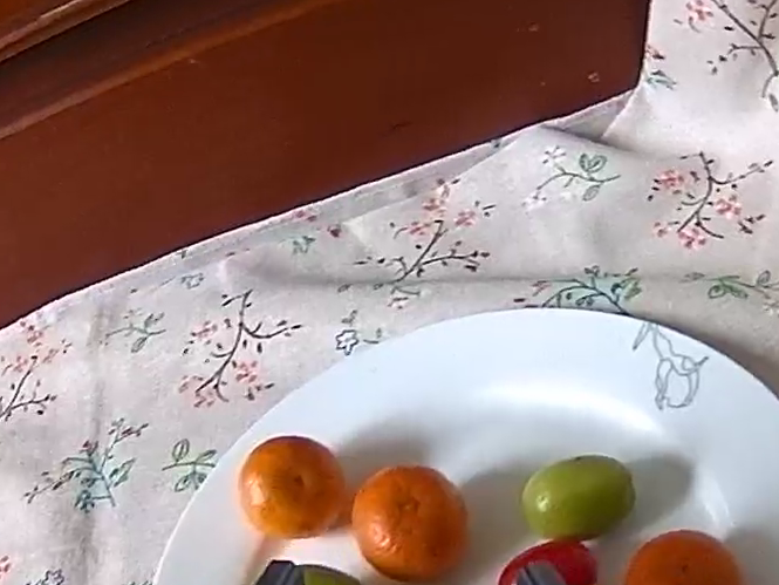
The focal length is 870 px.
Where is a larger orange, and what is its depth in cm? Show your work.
Location: (288, 476)
Opposite edges: (291, 436), (291, 537)
Size in the image = 537 - 436 = 101 px
True size ≈ 3.1 cm
Depth = focal length × true size / size in the image = 870 × 3.1 / 101 = 26.7 cm
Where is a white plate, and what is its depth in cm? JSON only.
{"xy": [477, 396], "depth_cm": 29.1}
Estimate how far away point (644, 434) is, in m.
0.260
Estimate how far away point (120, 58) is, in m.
0.331
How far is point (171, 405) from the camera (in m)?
0.347
